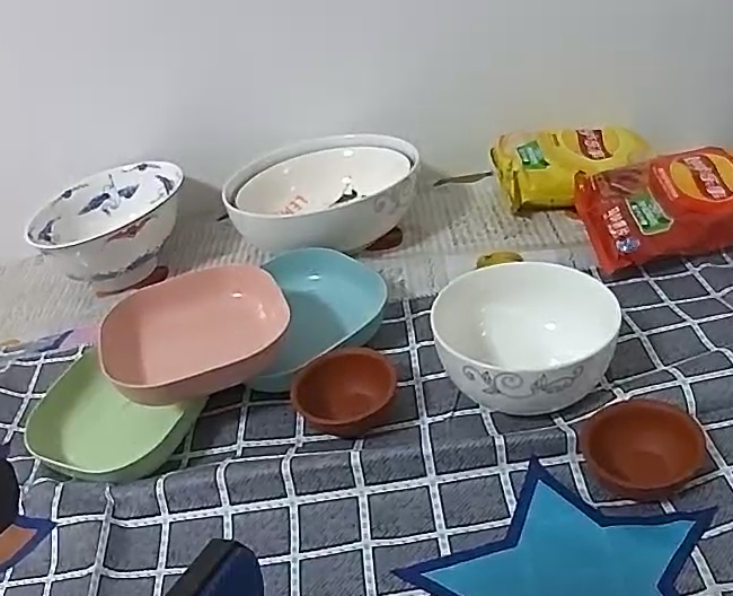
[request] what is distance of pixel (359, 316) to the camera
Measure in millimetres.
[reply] Depth: 554 millimetres.
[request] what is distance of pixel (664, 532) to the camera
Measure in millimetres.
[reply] Depth: 334 millimetres.
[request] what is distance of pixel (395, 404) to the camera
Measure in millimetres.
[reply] Depth: 475 millimetres.
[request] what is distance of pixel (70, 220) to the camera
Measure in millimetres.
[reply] Depth: 739 millimetres.
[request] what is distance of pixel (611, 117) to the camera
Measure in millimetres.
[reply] Depth: 761 millimetres.
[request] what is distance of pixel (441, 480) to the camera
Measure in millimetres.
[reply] Depth: 402 millimetres.
